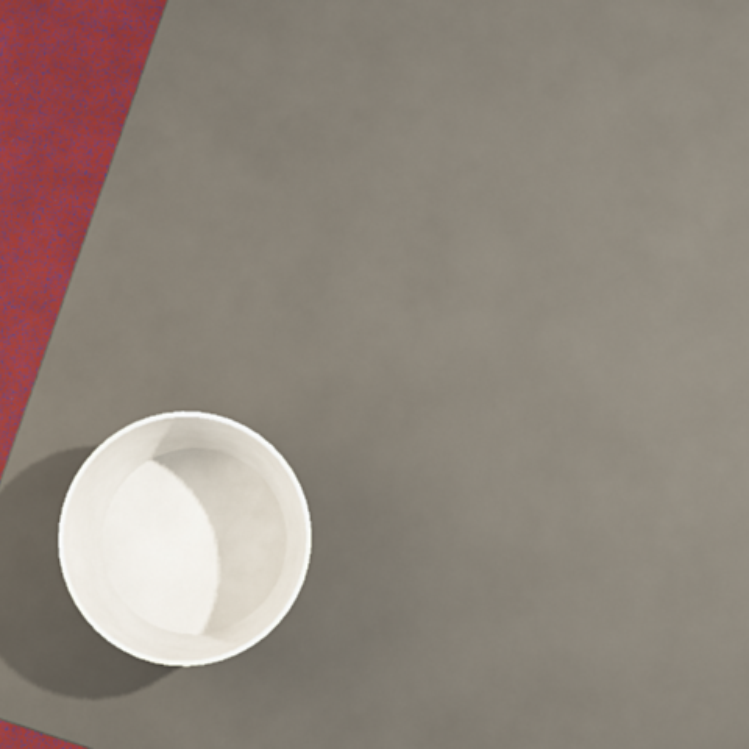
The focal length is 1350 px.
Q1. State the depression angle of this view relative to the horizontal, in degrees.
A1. 81

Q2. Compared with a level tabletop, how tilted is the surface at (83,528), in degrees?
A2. 82

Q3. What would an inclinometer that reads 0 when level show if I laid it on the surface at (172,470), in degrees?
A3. 0

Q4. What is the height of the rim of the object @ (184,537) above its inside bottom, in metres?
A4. 0.108

